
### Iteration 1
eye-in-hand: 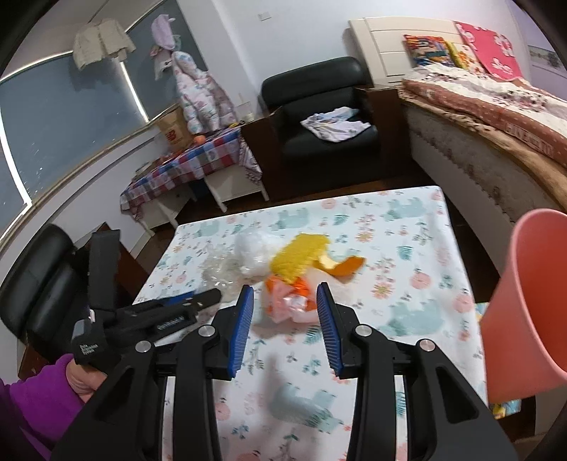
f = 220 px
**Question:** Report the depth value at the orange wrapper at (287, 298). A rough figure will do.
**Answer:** 19 centimetres.

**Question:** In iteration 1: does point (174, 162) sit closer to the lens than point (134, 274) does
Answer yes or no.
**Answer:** No.


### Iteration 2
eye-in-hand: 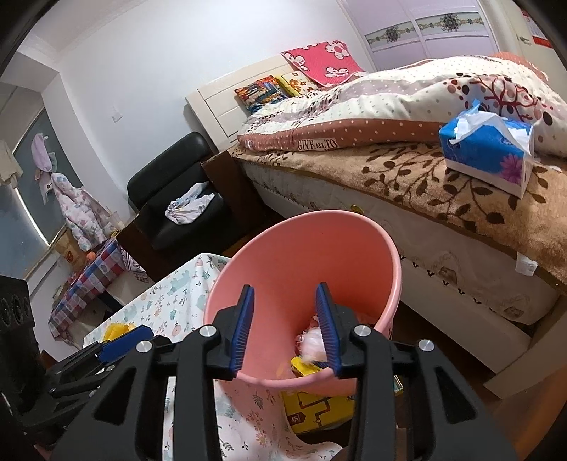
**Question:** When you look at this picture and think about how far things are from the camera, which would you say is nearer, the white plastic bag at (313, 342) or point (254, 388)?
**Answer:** Point (254, 388).

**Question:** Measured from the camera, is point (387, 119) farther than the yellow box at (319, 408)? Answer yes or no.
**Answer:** Yes.


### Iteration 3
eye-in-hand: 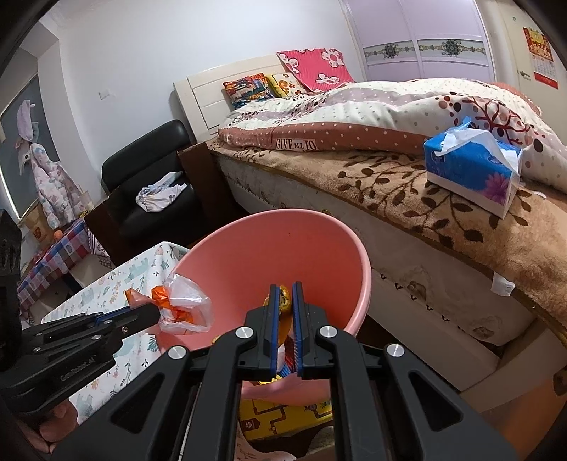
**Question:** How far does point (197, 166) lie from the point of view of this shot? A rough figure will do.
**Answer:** 115 centimetres.

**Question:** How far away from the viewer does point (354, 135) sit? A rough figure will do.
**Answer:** 38 centimetres.

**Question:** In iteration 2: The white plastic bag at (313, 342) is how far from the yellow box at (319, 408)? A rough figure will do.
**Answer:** 13 centimetres.

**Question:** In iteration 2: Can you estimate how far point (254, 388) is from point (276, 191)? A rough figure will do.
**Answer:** 84 centimetres.

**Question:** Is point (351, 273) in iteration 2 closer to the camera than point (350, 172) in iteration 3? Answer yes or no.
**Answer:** Yes.

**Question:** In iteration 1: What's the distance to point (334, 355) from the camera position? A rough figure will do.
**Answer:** 7 centimetres.

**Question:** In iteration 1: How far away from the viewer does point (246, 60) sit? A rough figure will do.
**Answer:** 136 centimetres.

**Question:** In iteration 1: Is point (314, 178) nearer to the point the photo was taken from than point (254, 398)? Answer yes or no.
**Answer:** No.

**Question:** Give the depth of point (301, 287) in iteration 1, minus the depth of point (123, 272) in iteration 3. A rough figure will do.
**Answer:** -15 centimetres.

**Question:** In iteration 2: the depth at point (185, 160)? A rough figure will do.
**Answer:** 156 centimetres.

